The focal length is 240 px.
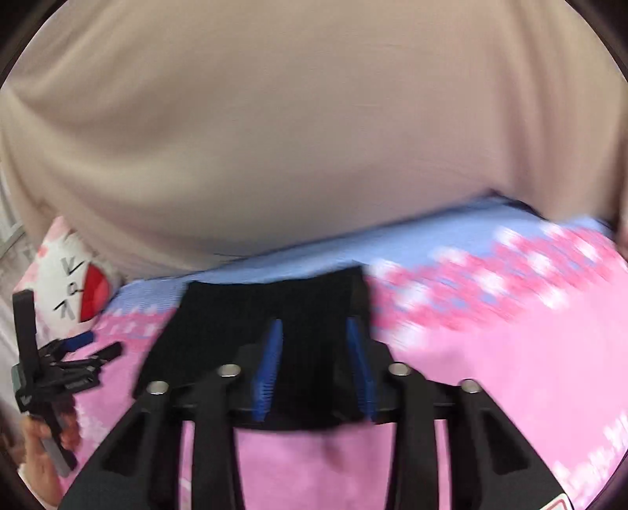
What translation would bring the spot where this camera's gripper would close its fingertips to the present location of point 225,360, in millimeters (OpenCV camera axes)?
(-96, 68, 103)

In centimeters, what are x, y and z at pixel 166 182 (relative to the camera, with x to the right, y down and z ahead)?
(-18.7, -10.0, 25.5)

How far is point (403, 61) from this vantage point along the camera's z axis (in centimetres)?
15.3

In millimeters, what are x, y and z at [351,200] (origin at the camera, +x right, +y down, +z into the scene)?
(44, -75, 286)

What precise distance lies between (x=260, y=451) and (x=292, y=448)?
0.117ft

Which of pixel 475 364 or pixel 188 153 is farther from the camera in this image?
pixel 188 153

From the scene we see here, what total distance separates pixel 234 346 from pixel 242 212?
6.44 inches

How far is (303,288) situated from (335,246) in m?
0.13

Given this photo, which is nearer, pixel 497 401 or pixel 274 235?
pixel 497 401

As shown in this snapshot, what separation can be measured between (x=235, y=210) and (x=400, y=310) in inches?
9.23

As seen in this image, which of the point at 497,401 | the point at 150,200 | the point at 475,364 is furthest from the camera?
the point at 150,200

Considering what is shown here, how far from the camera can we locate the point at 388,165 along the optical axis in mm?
242

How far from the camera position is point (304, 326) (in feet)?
0.76

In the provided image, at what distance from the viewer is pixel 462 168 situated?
0.795ft

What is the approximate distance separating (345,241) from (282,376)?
24.5 cm

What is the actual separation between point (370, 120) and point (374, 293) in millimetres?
202

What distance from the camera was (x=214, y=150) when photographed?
0.743 ft

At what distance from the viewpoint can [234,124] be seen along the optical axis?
207mm

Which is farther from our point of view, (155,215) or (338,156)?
(155,215)

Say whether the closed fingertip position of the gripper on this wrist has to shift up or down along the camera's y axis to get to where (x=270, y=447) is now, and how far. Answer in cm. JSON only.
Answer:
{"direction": "down", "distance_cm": 14.5}

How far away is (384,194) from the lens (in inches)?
11.05

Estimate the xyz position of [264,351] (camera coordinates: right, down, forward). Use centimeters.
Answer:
(-2.0, 3.6, 9.3)

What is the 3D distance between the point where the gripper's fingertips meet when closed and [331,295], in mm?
120

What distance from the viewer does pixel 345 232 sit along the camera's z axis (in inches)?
14.43

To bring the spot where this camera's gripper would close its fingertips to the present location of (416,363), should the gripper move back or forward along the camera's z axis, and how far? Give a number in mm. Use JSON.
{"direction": "forward", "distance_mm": 83}

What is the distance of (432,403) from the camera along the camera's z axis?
0.195 feet

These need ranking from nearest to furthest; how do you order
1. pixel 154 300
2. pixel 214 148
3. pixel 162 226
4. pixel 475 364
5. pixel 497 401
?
pixel 497 401 < pixel 475 364 < pixel 214 148 < pixel 162 226 < pixel 154 300
